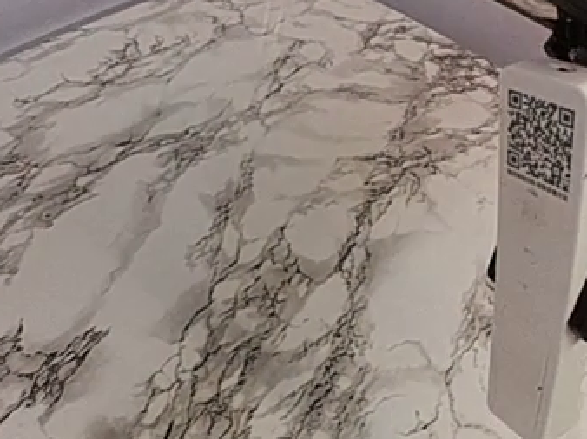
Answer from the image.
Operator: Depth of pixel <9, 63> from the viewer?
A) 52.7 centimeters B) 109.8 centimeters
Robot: A
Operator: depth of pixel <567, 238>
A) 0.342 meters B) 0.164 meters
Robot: B
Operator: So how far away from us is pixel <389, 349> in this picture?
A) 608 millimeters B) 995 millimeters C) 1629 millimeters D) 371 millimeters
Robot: D
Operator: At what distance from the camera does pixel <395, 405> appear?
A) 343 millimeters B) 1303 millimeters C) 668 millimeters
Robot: A
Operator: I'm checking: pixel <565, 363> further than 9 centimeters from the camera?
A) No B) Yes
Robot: B
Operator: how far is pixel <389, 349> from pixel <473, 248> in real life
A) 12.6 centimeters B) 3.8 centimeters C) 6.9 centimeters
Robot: A
